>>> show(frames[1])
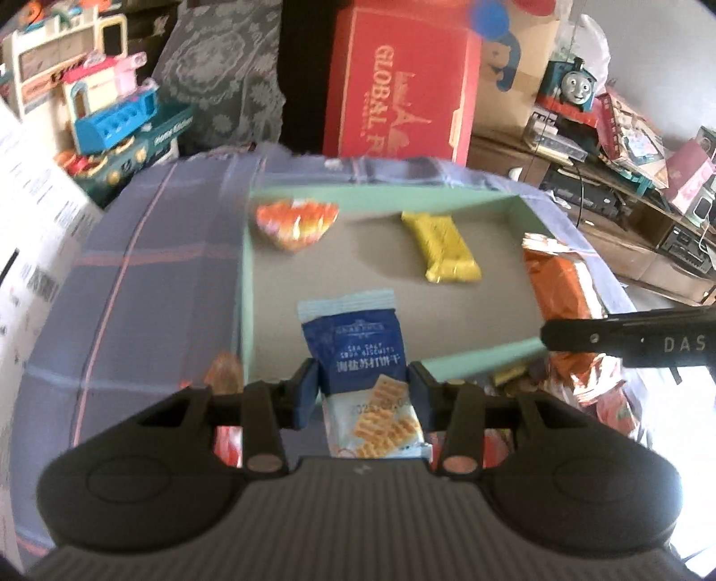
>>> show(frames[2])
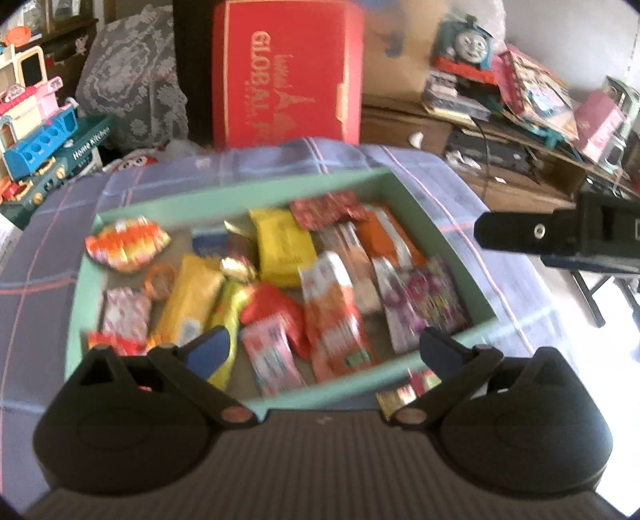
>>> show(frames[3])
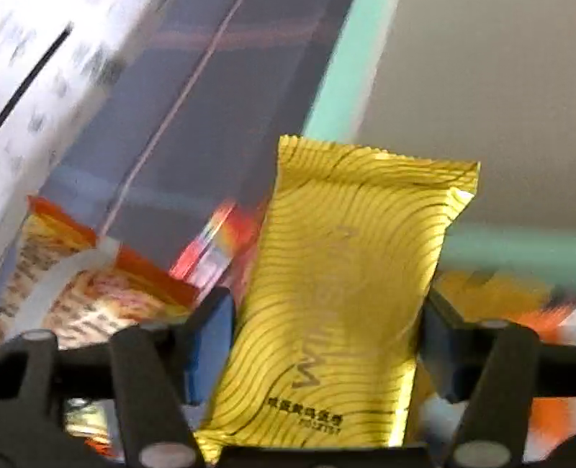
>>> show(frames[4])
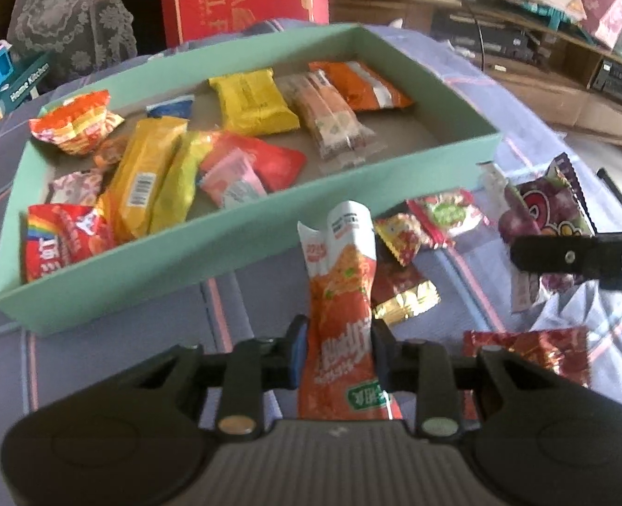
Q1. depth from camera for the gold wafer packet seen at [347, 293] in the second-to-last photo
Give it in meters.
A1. 0.129 meters.

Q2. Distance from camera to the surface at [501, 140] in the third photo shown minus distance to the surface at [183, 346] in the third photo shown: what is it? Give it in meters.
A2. 0.198 meters.

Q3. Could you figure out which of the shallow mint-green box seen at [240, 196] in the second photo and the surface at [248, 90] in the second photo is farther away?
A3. The surface at [248, 90] in the second photo.

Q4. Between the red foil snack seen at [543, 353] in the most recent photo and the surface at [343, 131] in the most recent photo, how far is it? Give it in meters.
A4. 0.219 meters.

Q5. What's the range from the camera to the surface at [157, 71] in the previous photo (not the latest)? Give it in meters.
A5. 0.472 meters.

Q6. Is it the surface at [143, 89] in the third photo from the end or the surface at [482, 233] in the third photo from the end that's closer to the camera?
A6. The surface at [482, 233] in the third photo from the end.

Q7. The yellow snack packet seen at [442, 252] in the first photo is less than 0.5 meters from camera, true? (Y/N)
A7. Y.

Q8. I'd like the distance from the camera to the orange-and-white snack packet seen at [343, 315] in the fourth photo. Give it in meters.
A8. 0.143 meters.

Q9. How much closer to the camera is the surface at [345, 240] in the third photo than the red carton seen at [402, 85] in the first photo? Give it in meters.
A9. 0.510 meters.

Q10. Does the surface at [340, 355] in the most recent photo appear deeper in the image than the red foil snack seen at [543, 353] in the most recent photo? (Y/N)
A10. N.

